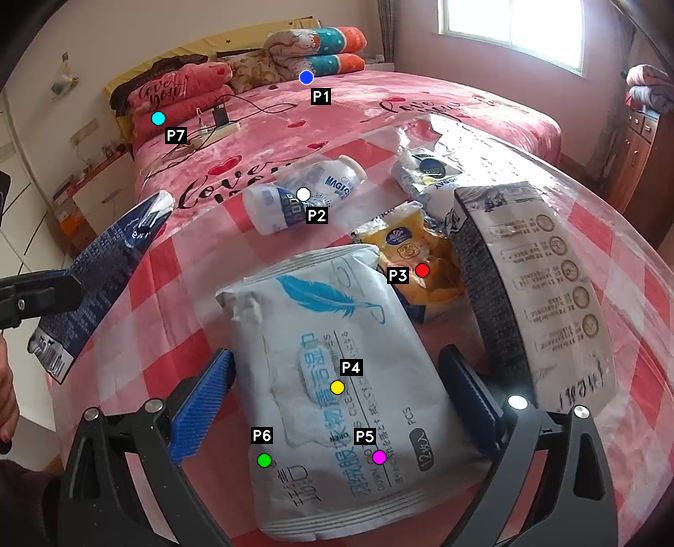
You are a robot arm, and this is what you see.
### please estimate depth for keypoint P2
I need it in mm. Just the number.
177

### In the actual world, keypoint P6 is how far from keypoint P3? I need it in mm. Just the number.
118

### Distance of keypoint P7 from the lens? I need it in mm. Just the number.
974

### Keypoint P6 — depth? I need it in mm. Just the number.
74

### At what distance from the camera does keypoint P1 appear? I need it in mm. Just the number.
1350

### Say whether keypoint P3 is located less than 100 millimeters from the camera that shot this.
No

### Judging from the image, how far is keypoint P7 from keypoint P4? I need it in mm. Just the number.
1633

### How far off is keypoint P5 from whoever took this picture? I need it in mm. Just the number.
73

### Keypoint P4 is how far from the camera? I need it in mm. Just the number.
88

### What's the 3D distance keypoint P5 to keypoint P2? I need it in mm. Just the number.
165

